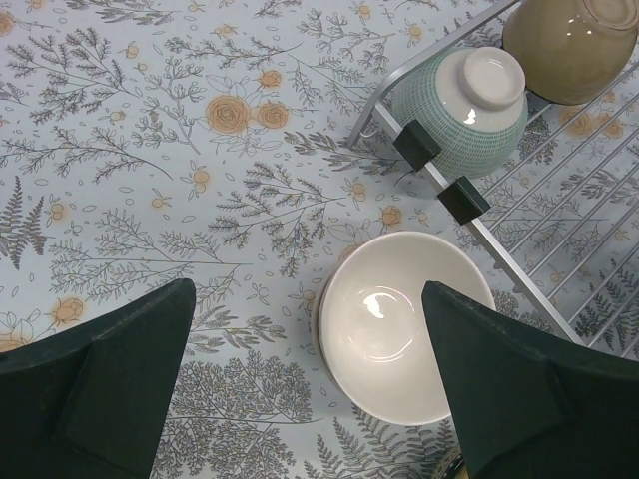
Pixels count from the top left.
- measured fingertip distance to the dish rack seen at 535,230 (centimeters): 30.3
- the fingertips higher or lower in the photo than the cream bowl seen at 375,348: higher
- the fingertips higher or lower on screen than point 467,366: higher
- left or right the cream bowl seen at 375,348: right
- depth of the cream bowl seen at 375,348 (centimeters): 28.8
